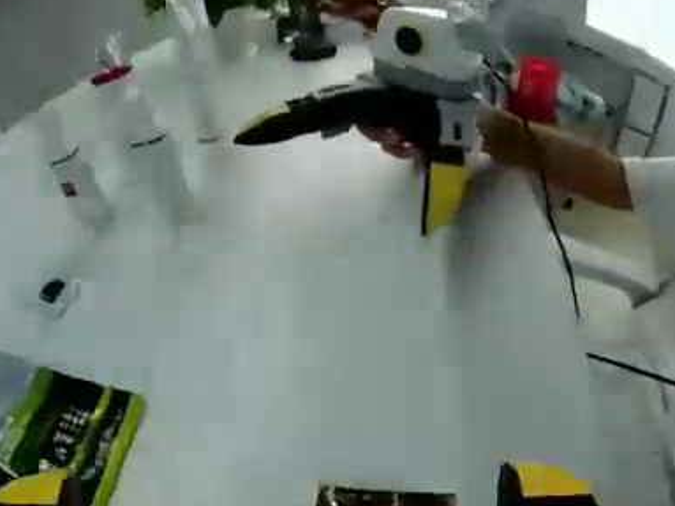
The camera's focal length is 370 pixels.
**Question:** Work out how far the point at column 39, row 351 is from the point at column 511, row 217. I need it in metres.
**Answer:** 0.39 m.

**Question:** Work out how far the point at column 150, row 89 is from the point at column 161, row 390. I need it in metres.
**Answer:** 0.72 m.

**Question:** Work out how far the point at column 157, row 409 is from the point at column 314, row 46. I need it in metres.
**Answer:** 0.77 m.

